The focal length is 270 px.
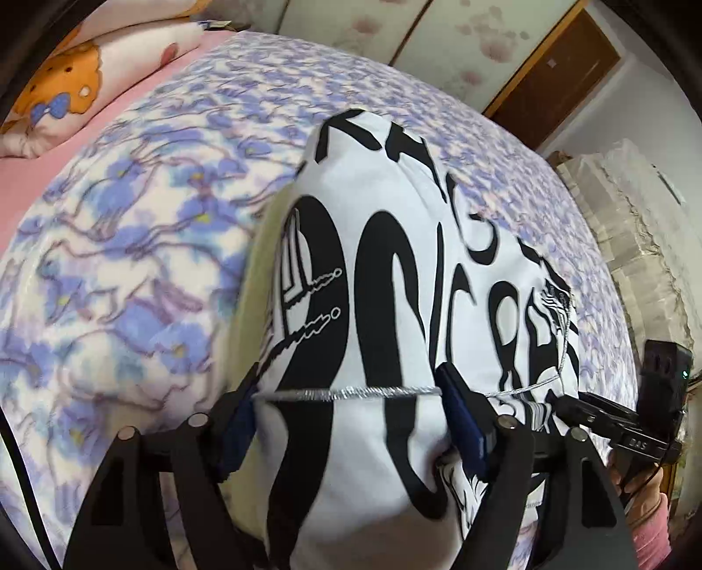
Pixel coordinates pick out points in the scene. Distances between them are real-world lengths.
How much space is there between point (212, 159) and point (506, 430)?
33.2 cm

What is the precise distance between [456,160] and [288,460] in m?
0.59

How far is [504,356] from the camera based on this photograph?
0.560 feet

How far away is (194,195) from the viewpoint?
0.22 m

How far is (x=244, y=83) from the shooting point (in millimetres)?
346

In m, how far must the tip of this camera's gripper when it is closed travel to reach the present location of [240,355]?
0.09

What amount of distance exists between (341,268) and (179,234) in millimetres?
181

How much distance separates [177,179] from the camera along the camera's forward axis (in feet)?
0.70

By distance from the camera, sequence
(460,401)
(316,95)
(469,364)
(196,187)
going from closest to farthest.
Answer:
(460,401), (469,364), (196,187), (316,95)

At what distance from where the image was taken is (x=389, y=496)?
2.50 inches

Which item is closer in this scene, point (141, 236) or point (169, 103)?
point (141, 236)

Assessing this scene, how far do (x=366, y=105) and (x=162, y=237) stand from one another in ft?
1.60

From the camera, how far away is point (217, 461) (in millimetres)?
61

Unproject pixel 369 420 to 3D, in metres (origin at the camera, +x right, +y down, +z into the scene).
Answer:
(0.006, 0.035, 0.073)

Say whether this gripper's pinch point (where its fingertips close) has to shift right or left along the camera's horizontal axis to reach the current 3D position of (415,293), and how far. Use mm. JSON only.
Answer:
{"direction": "right", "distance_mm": 26}

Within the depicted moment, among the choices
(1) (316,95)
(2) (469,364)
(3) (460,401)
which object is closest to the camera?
(3) (460,401)

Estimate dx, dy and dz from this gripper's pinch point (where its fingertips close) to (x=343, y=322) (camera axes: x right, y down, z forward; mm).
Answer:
(-2, -27, -40)

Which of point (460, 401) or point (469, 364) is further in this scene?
point (469, 364)

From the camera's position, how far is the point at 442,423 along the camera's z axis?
8.2 centimetres

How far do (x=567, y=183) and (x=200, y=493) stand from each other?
2.08 m

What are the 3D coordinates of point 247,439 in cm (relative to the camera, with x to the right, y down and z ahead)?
(-3.6, 4.9, 8.1)

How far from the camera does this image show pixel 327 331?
0.297ft

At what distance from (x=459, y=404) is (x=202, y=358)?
0.17 m

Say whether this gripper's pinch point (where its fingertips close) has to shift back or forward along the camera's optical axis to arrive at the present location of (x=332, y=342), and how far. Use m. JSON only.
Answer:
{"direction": "back", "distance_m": 0.042}

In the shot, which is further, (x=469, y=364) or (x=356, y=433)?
(x=469, y=364)

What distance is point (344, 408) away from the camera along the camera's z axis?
0.07 metres

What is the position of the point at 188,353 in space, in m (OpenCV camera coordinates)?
(-0.116, 0.040, 0.168)
